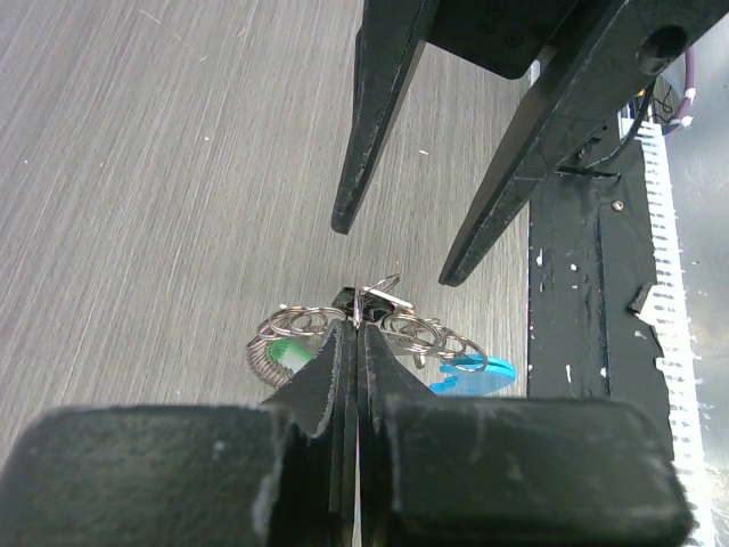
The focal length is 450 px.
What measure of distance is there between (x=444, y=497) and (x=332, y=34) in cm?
49.1

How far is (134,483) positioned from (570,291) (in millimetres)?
373

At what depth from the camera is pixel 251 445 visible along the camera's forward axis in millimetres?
32

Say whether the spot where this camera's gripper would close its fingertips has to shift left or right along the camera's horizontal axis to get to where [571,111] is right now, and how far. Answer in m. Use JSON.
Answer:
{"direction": "right", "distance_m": 0.054}

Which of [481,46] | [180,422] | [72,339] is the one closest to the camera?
[180,422]

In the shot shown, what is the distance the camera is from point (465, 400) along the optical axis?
35mm

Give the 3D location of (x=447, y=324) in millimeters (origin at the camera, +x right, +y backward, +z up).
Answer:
(62, -343, -37)

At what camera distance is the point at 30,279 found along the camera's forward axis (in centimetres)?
34.1

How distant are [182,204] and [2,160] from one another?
0.533ft

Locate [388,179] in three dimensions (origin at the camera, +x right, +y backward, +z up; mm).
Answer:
(20, -388, 84)

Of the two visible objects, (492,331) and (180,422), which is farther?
(492,331)

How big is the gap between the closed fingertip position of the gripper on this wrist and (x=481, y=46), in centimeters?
10.5

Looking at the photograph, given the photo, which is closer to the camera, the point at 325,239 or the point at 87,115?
the point at 325,239

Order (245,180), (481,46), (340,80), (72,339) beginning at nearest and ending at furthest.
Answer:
(481,46), (72,339), (245,180), (340,80)

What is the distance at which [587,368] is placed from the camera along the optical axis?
33.5cm

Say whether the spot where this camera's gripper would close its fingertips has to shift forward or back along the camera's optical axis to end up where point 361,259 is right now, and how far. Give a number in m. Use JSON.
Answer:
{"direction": "forward", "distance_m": 0.210}

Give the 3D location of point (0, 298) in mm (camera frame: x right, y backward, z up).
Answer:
(-276, -335, -17)

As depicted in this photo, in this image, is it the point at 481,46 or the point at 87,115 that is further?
the point at 87,115

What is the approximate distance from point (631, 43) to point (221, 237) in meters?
0.316

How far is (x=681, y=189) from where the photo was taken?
15.58 inches

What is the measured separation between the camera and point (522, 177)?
0.120m

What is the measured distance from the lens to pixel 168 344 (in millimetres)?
328

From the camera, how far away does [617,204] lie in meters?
0.385

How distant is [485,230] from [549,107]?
0.120 feet

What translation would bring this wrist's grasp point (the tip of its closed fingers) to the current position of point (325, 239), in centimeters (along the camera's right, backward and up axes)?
(-2.9, -21.5, 4.8)

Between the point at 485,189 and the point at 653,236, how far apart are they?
0.318 meters

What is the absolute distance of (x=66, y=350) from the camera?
323 mm
